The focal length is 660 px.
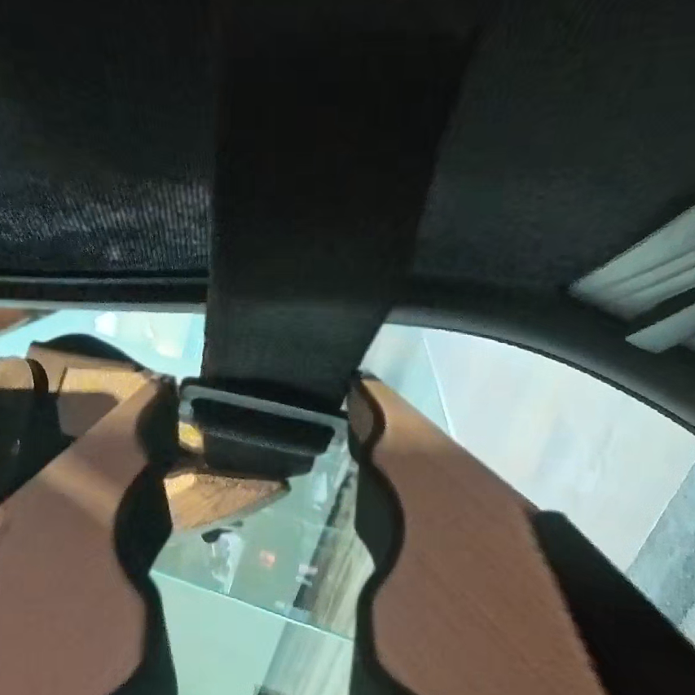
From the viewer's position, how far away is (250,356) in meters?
0.13

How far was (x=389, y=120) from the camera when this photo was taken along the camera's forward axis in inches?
3.41

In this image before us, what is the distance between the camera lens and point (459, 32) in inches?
3.13

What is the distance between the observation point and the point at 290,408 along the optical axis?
0.14 meters

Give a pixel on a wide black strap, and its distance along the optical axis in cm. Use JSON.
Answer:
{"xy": [295, 175], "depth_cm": 9.2}

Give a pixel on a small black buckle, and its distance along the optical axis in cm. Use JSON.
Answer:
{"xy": [258, 415], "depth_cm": 14.2}

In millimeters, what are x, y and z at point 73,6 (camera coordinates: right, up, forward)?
(-74, 87, 180)

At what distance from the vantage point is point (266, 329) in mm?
118

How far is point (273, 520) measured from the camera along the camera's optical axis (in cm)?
400.3

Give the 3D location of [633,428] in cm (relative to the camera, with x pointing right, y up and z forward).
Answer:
(60.7, -19.6, 152.2)

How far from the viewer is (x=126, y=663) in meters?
0.07

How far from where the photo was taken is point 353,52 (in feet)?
0.27
